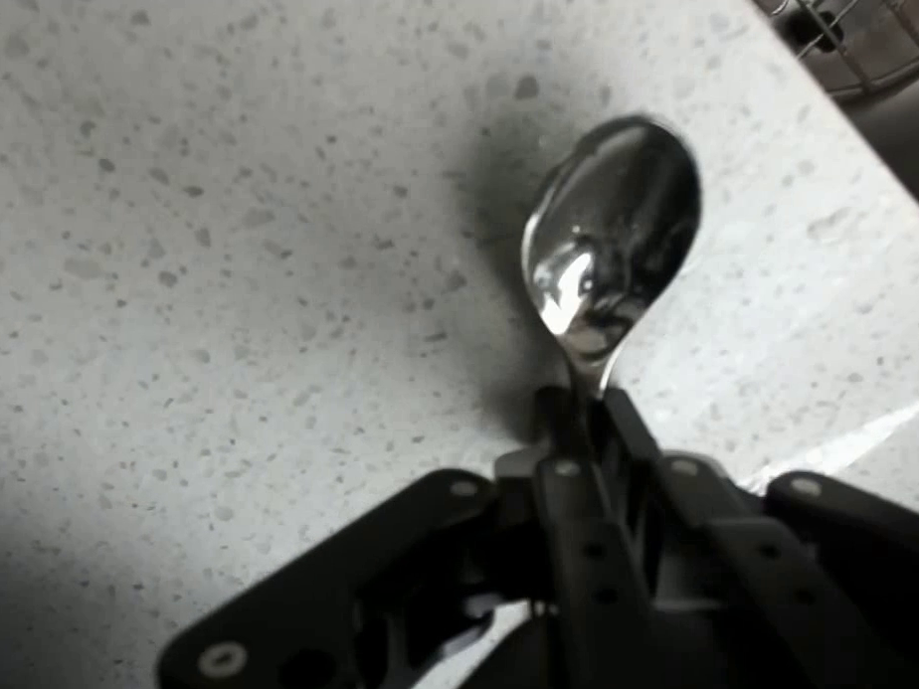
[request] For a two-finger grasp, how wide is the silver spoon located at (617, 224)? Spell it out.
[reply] One inch
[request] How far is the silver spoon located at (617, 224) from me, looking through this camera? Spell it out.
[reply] Five inches
